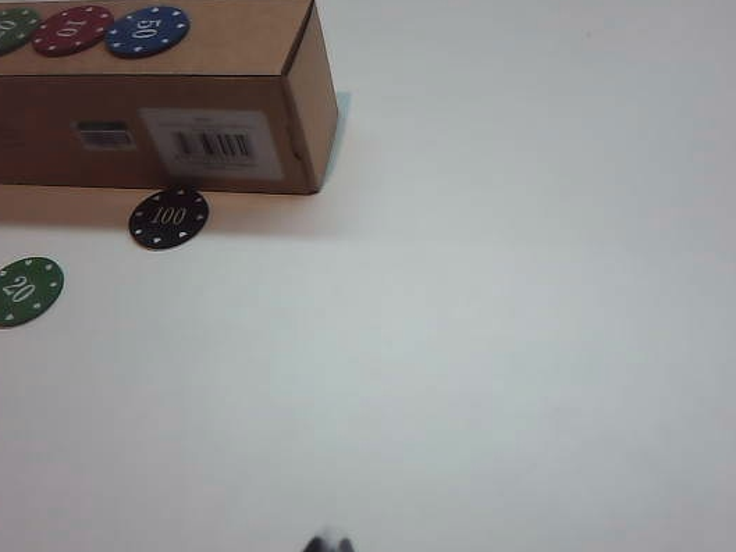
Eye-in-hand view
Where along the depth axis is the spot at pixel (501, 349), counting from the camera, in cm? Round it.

25 cm

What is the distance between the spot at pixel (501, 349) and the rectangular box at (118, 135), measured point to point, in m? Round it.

0.21 m

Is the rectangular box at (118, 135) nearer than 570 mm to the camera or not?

yes

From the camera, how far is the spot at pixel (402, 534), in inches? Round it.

8 in

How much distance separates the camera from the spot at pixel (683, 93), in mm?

326 mm

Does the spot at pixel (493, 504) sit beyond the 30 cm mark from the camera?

no

